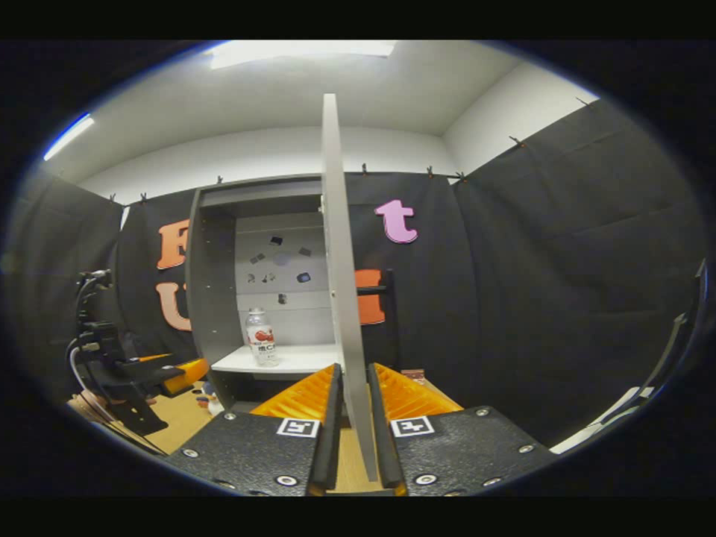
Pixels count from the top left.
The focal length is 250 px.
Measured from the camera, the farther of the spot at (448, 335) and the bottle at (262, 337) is the spot at (448, 335).
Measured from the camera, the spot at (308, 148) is 1605 mm away.
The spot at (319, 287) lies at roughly 921 mm from the camera.
